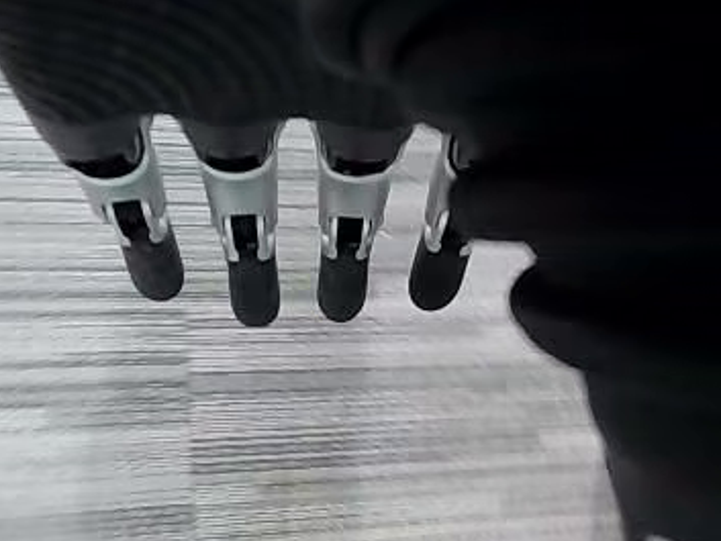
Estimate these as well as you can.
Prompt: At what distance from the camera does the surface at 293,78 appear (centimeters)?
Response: 8.6cm

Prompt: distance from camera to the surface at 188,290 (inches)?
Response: 22.1in

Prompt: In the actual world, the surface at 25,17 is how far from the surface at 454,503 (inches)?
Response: 21.4in

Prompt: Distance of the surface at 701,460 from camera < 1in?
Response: no

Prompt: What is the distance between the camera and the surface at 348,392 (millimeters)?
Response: 561mm

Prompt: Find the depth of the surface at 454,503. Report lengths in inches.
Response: 21.6in

